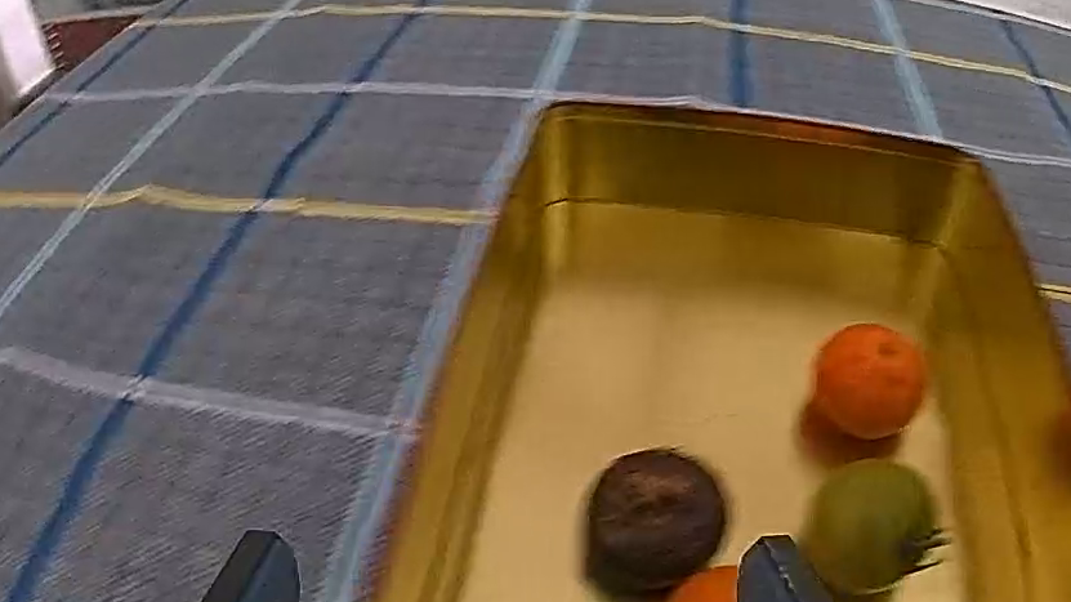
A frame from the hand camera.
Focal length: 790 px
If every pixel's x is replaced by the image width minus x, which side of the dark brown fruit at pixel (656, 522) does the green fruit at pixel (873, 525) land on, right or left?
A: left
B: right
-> A: left
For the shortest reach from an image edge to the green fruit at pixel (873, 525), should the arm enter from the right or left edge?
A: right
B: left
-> A: right
